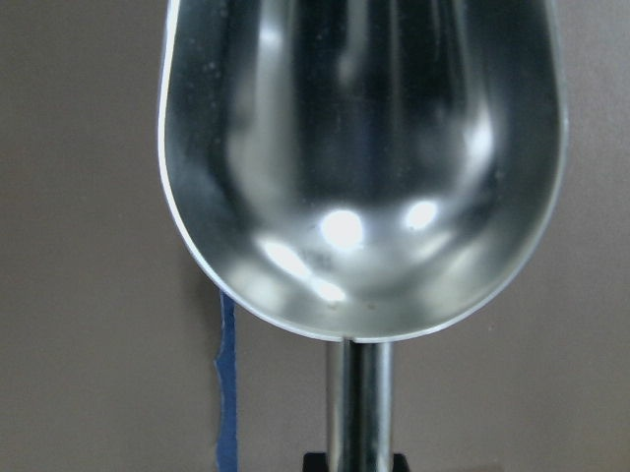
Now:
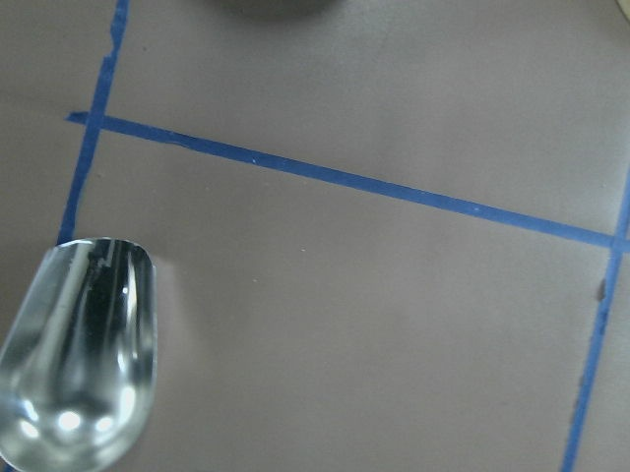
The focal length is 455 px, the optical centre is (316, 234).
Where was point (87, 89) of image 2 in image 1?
out of view
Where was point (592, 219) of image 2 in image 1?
out of view
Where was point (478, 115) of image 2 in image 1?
out of view
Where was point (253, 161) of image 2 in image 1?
out of view
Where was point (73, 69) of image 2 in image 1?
out of view
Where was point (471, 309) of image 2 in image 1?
out of view
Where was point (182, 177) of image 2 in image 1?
out of view
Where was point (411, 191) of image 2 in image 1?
out of view
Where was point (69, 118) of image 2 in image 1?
out of view
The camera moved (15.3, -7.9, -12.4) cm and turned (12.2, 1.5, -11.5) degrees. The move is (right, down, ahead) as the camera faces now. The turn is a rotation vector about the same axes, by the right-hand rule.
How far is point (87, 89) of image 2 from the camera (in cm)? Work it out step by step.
In image 1: out of view, so can't triangulate
Depth by eye ~ 31.9 cm
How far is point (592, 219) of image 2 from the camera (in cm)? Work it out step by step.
In image 1: out of view, so can't triangulate
Depth by eye ~ 35.4 cm
